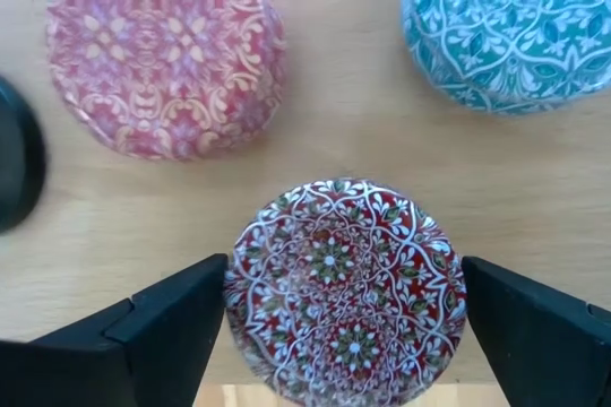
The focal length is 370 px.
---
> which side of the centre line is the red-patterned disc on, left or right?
Left.
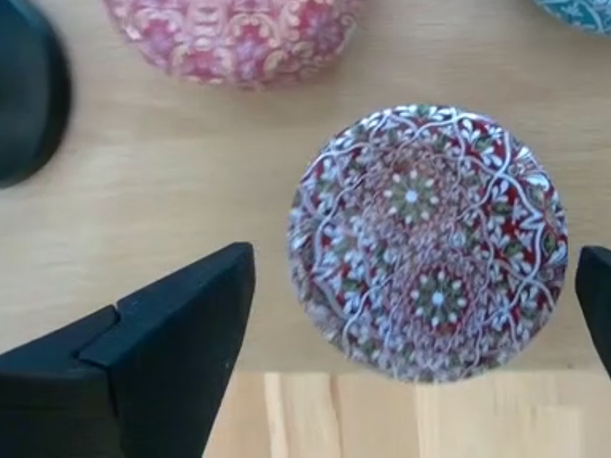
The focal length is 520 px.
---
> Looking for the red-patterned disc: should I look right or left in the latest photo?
Right.
